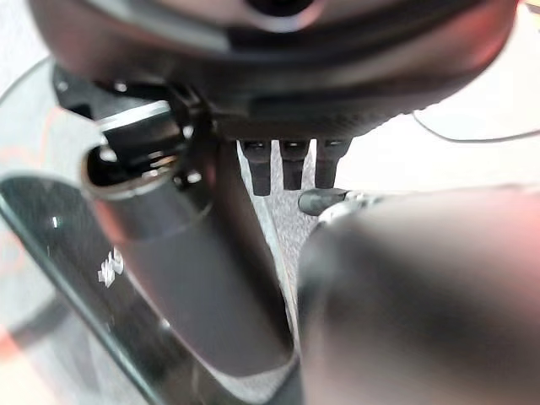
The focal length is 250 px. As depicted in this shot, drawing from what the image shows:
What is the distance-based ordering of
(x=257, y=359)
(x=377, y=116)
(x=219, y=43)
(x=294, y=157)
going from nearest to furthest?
(x=219, y=43) < (x=377, y=116) < (x=257, y=359) < (x=294, y=157)

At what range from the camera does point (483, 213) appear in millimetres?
151

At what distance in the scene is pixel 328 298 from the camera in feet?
0.374

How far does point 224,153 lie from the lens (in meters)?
0.063

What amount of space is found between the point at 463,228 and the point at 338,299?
0.278 ft

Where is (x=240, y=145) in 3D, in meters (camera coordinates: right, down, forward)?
(-0.013, -0.030, 0.116)

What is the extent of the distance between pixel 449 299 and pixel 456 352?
0.070ft

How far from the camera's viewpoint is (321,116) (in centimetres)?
6.0

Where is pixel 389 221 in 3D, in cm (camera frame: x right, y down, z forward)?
(7.0, 0.6, 14.7)

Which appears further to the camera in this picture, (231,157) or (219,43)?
(231,157)

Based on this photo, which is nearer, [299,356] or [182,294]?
[182,294]

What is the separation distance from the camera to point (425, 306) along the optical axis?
0.333ft

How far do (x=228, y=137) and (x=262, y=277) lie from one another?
0.041 metres

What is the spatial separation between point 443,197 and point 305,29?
0.188 m

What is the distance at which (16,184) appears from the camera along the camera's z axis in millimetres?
267

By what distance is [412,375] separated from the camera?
85 mm

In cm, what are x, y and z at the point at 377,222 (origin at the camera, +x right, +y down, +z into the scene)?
(6.2, 0.7, 14.4)

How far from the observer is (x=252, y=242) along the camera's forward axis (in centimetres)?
7.0

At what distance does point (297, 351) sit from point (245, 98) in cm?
10.1

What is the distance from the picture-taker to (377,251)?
0.415 ft

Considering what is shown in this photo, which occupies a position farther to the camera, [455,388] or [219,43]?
[455,388]

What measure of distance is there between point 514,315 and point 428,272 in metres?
0.031

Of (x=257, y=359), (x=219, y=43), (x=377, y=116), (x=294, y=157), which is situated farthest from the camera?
(x=294, y=157)
